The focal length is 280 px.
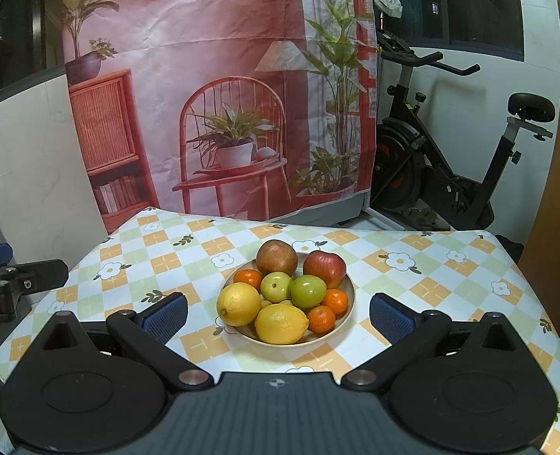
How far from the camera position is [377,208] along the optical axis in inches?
59.40

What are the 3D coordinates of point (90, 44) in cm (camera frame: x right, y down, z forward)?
(-56.7, -54.8, 58.4)

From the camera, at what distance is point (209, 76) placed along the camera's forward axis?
2.728 feet

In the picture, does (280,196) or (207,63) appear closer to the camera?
(207,63)

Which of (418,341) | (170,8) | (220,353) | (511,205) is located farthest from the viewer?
(511,205)

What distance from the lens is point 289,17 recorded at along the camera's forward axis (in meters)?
0.851

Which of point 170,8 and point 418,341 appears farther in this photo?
point 170,8

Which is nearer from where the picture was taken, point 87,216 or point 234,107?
point 234,107

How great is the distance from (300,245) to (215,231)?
7.63 inches

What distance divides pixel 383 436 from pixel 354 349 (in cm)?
33.1

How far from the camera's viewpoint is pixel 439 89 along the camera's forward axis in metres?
1.215

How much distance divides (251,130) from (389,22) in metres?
1.255

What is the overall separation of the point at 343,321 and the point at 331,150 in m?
0.993

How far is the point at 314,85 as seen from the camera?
103.4 centimetres

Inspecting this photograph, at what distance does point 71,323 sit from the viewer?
0.068 metres

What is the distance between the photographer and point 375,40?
3.449 ft

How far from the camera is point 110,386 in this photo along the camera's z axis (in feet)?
0.152

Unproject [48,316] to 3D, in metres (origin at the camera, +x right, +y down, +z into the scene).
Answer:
(-0.425, 0.166, 0.378)

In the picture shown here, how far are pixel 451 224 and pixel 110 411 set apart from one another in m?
1.408

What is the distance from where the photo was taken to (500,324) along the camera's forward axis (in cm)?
6.6

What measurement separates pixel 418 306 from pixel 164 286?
0.416 m

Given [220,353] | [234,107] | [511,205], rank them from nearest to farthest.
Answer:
[220,353], [234,107], [511,205]

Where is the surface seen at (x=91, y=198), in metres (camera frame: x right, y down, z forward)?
(-0.822, -0.123, 1.050)
